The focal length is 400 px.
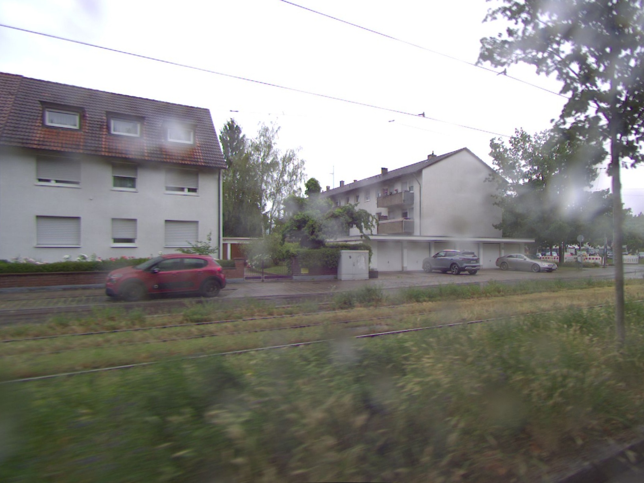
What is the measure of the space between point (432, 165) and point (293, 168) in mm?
14668

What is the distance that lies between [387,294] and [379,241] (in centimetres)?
1678

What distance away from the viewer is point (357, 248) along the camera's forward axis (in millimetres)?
21533

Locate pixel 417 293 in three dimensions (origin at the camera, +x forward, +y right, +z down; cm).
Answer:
(1287, 318, 165)

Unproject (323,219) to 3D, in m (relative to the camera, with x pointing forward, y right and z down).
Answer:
(21.02, 0.10, -1.12)

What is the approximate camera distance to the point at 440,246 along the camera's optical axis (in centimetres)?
3150

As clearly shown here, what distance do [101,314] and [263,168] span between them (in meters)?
32.3

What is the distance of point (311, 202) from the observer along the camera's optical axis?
75.4 ft

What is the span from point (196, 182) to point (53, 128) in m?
7.06

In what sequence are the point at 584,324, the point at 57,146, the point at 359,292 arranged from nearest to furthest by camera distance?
1. the point at 584,324
2. the point at 359,292
3. the point at 57,146

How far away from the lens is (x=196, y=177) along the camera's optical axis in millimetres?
23318

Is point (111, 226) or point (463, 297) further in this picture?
point (111, 226)

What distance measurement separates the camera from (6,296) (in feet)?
50.8

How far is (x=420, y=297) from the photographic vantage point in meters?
12.5

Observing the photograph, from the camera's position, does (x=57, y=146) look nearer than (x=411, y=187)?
Yes

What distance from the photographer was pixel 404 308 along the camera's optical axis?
1036cm

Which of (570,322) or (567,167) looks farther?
(567,167)

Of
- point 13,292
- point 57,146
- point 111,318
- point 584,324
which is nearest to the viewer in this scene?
point 584,324

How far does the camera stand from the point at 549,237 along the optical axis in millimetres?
36695

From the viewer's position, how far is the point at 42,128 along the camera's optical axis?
67.8ft

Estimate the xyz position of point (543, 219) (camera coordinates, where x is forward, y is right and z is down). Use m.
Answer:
(34.49, 20.04, -1.87)

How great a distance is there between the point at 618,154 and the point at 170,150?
22.1 metres

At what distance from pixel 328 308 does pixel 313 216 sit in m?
11.8
